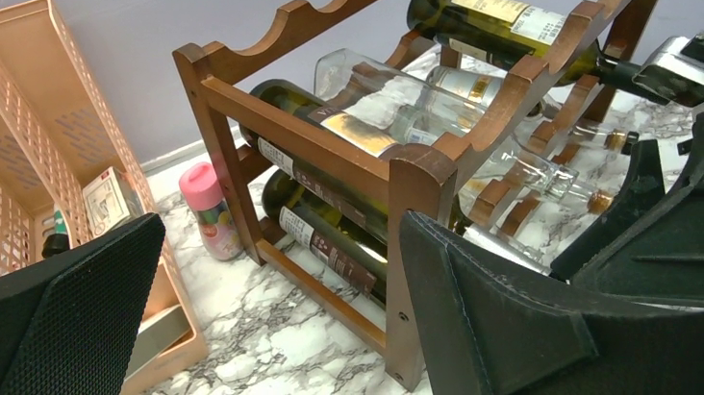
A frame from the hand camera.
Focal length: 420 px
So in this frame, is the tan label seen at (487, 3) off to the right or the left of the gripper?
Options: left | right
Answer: right
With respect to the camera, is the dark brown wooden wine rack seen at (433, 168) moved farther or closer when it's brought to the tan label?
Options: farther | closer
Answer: farther
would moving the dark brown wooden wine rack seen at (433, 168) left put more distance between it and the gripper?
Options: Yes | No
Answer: No
